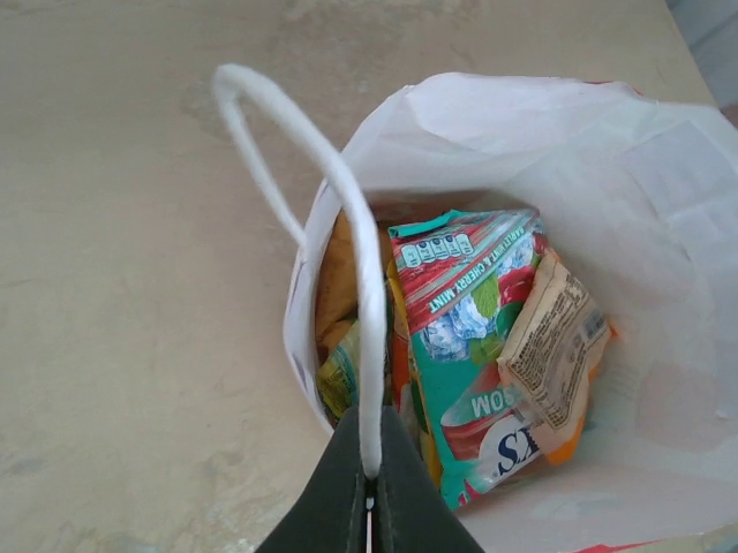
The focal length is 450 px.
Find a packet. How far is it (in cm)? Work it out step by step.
Pixel: (467, 265)
Edge pixels: (463, 212), (512, 474)
Apparent size = √((512 − 463)² + (474 − 212)²) = 267 px
Physical size ≈ 14.3 cm
Depth = focal length × physical size / apparent size = 450 × 14.3 / 267 = 24.1 cm
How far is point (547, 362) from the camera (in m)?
0.24
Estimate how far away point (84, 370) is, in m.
0.34
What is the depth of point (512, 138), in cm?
21.9
